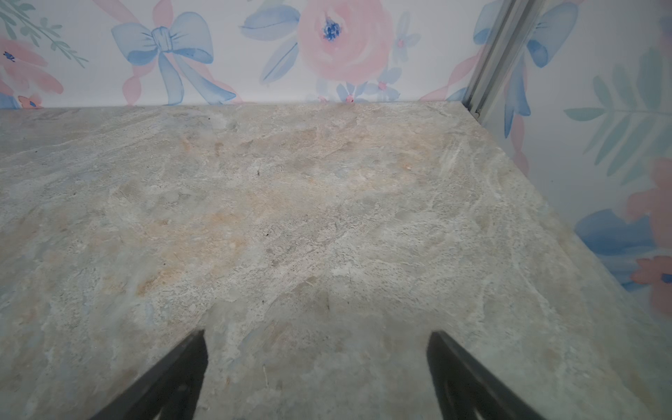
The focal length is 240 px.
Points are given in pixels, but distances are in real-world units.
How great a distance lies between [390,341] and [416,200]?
138mm

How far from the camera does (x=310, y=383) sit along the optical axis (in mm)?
149

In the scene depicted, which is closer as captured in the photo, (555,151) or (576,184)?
(576,184)

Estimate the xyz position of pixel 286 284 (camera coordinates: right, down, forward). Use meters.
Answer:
(-0.025, 0.057, 0.191)

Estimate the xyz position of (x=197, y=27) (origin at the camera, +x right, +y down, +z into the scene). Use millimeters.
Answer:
(-175, -251, 346)

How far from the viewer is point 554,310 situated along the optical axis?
177 mm

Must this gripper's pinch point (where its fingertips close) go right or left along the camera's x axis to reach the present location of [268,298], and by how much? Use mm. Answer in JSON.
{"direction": "left", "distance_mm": 37}

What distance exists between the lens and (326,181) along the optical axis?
26.8cm

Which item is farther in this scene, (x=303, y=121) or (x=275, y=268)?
(x=303, y=121)

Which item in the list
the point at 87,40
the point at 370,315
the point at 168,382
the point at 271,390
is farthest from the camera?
the point at 87,40

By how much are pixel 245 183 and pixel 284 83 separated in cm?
22.5

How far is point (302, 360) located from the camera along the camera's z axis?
0.516 feet

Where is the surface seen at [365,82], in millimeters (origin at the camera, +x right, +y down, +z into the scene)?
(83, -205, 406)

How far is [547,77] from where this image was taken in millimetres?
306

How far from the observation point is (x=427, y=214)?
236 mm

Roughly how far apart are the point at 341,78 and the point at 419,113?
5.57 inches

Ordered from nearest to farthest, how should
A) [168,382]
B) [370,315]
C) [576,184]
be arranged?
[168,382] → [370,315] → [576,184]

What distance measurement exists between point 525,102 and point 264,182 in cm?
38.2

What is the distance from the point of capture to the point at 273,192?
0.257 metres

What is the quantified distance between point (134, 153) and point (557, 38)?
21.53 inches

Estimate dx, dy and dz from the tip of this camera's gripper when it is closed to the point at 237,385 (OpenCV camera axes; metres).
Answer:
(-0.049, 0.054, 0.054)

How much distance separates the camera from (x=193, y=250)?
21.1 centimetres

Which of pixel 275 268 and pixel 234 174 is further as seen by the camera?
pixel 234 174

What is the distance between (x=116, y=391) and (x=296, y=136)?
0.935 feet

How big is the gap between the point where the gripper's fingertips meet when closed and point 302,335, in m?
0.080

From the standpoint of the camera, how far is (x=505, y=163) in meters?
0.286

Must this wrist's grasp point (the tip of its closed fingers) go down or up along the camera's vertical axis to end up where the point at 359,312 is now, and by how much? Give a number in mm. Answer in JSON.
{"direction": "down", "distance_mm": 22}
